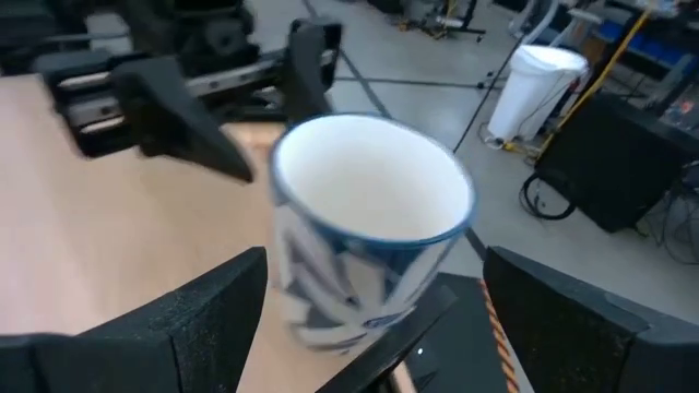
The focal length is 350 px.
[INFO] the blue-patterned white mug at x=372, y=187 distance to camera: 5.7 inches.
